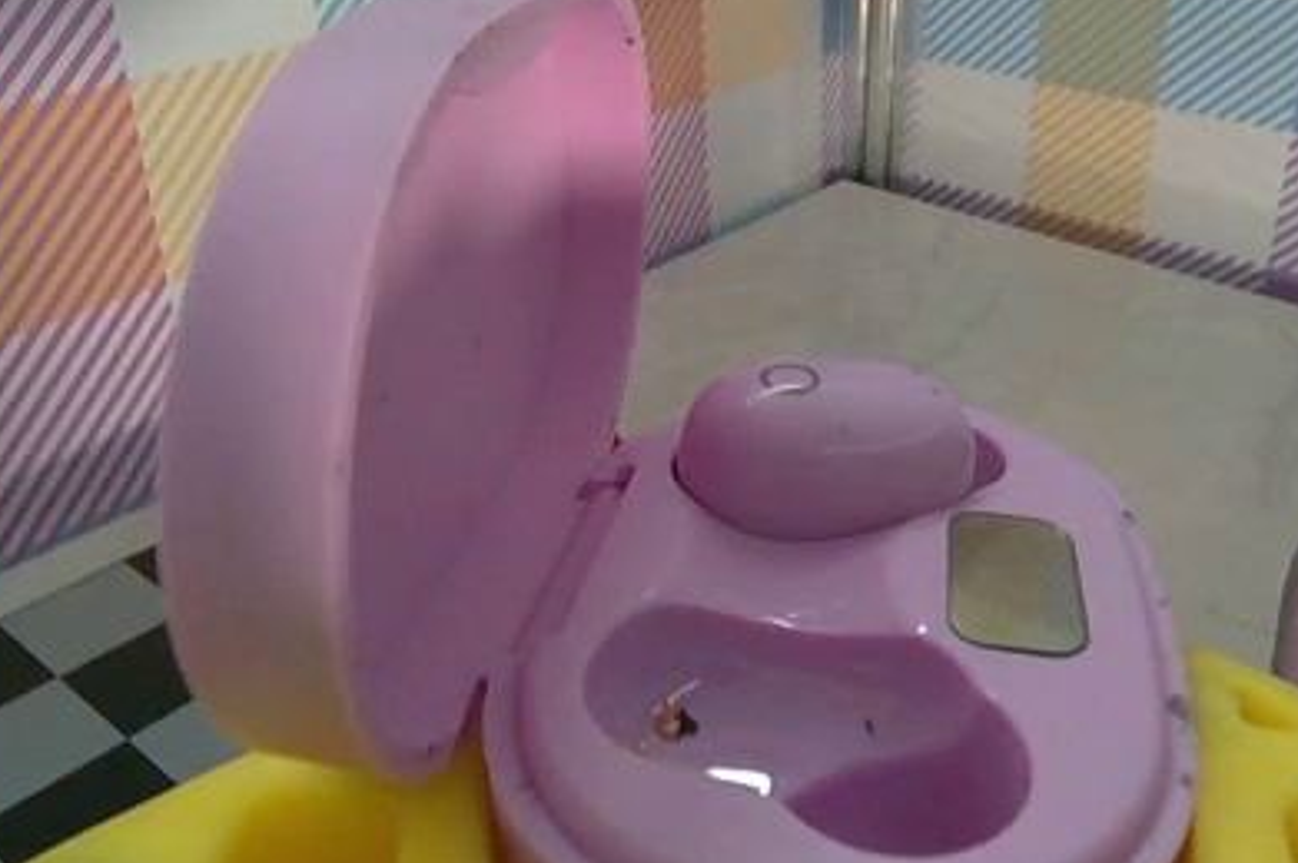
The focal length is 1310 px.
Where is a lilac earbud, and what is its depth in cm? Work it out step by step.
Location: (811, 449)
Edge pixels: (678, 449), (974, 449)
Size in pixels = 974 − 678 = 296 px
Actual size ≈ 2.1 cm
Depth = focal length × actual size / size in pixels = 1310 × 2.1 / 296 = 9.3 cm
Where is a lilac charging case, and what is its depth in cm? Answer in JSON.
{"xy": [459, 582], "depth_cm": 7.9}
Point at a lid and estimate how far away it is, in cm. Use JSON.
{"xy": [423, 250], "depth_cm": 7.5}
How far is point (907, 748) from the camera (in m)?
0.072
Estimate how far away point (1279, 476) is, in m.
0.576
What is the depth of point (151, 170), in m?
0.527
